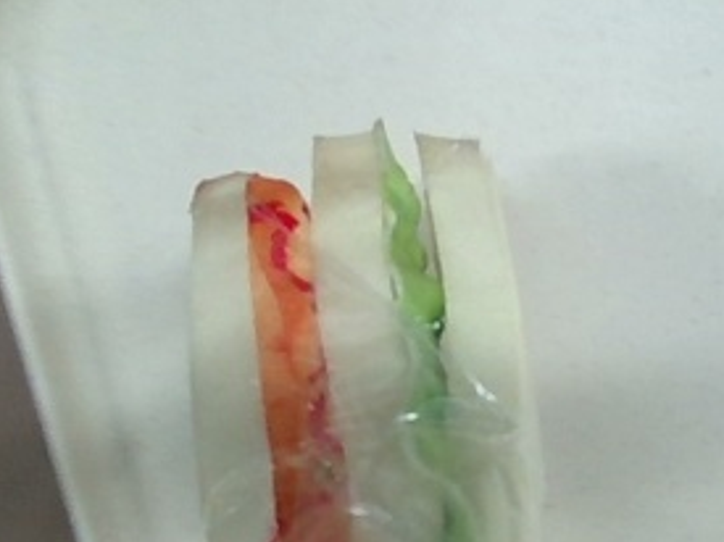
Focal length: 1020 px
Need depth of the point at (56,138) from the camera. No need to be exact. 24cm
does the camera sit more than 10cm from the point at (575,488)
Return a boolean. true
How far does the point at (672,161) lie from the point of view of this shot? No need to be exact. 22cm
